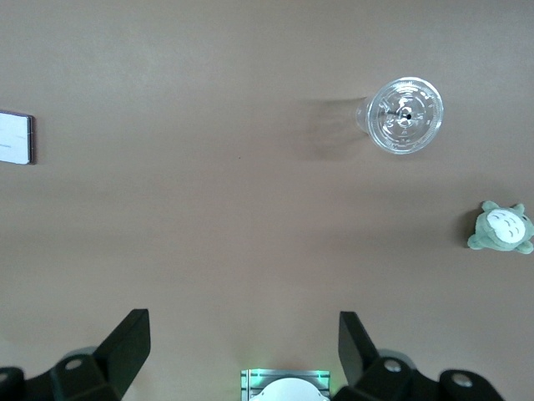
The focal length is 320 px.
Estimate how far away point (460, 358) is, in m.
0.69
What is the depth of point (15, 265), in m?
0.64
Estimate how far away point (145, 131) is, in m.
0.57
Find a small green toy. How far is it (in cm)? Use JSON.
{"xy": [503, 229], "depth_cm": 54.5}
